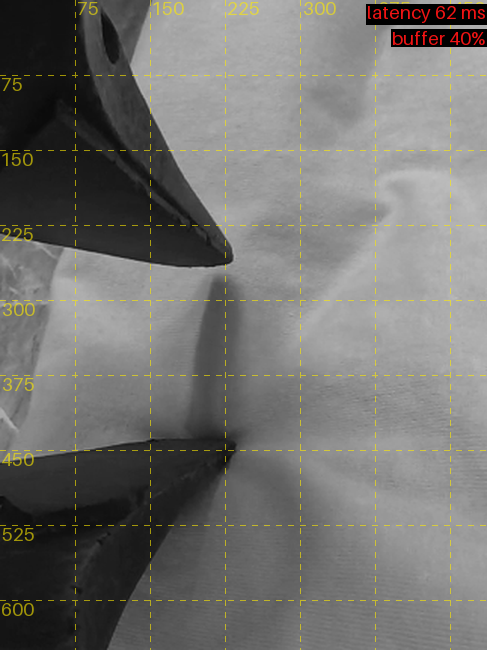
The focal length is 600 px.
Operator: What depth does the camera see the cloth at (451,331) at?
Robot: Close to 130 mm.
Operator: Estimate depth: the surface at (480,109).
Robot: It's about 164 mm away.
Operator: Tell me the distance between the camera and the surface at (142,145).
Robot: 94 mm, roughly.
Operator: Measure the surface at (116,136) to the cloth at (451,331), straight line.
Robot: Somewhere around 83 mm.
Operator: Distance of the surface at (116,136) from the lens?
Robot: Maybe 82 mm.
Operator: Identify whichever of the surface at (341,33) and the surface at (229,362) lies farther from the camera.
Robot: The surface at (341,33) is further.
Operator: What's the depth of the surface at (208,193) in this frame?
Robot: Looks like 171 mm.
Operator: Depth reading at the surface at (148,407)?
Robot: Roughly 154 mm from the viewpoint.
